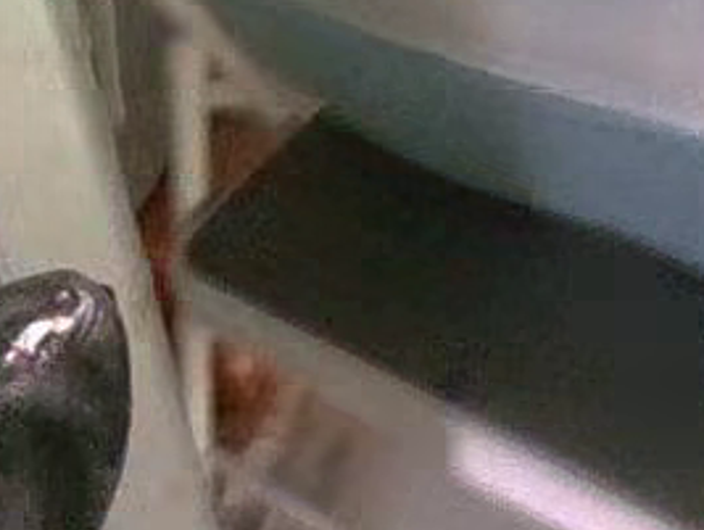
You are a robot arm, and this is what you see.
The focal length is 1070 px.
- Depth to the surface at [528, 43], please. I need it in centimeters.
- 38.7 centimeters.
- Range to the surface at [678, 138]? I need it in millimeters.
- 394 millimeters.
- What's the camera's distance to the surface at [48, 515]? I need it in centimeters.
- 8.0 centimeters.
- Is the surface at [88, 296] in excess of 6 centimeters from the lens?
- Yep.
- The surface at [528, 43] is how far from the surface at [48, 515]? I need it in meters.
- 0.335 meters.
